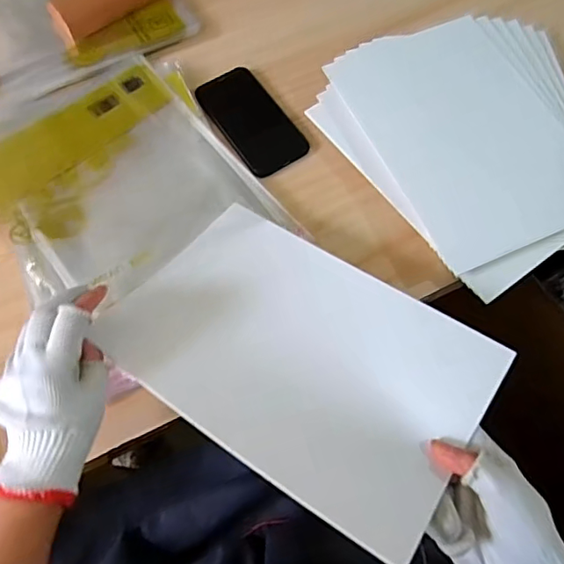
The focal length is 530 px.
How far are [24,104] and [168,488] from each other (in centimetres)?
46.7

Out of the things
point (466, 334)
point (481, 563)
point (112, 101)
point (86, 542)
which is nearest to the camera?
point (481, 563)

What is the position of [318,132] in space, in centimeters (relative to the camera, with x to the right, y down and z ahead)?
(4.2, -17.6, 61.0)

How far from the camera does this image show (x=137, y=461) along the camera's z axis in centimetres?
98.3

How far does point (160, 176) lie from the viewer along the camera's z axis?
1.894 ft

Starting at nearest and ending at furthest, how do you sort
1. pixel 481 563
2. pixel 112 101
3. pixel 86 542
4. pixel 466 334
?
pixel 481 563, pixel 466 334, pixel 86 542, pixel 112 101

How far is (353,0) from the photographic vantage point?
0.687 meters

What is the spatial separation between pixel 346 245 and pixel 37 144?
36.9cm

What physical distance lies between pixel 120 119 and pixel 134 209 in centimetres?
12.3

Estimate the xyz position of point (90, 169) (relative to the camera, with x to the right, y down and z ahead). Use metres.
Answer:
(-0.218, -0.128, 0.579)

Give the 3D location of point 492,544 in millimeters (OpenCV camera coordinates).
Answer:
(141, 175, 378)

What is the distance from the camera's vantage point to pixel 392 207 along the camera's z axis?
22.72 inches

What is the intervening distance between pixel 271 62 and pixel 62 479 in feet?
1.658

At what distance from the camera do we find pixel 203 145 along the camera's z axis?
589 mm

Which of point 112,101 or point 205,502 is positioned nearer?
point 205,502

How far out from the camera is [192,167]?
22.84 inches

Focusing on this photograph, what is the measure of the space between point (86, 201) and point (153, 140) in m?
0.104

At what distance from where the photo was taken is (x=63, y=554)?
1.743 feet

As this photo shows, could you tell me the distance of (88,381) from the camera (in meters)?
0.409

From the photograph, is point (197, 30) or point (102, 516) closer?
point (102, 516)

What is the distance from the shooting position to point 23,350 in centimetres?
38.3

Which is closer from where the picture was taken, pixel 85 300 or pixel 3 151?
pixel 85 300

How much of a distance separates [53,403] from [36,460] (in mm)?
43
